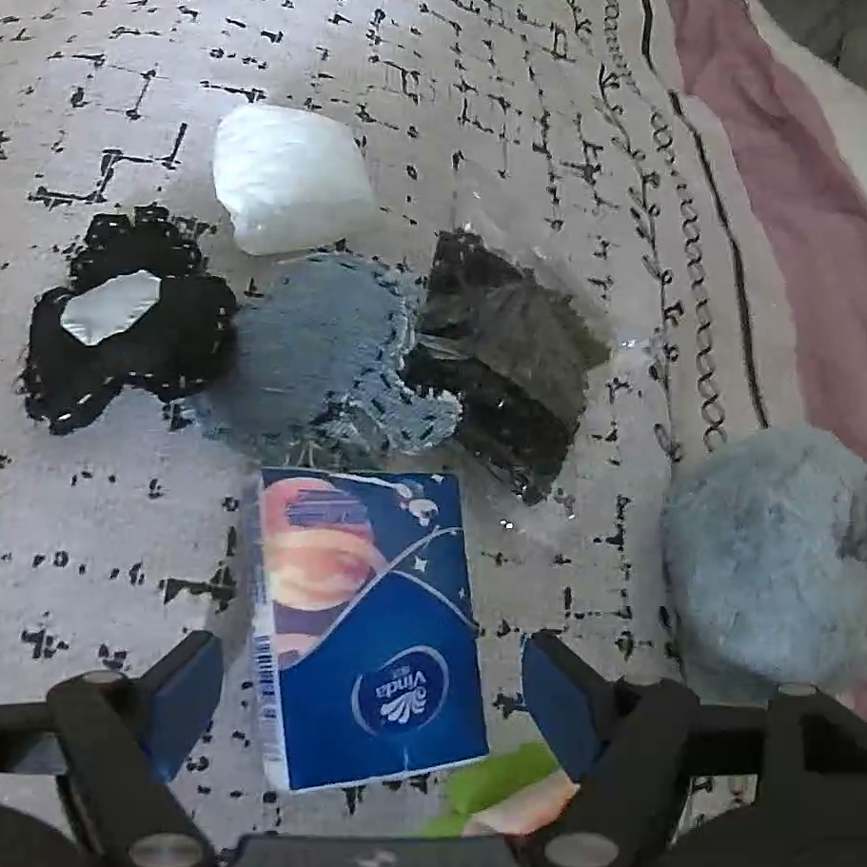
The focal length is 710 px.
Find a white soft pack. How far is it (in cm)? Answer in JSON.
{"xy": [288, 180], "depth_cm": 18.6}
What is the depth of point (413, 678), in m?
0.148
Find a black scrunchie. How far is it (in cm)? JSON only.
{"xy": [131, 318], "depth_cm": 15.9}
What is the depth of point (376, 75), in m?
0.252
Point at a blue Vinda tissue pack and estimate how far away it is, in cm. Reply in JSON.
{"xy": [369, 632], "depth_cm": 14.6}
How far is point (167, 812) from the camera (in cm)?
6.6
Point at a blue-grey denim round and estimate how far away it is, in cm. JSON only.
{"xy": [312, 342], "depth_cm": 16.9}
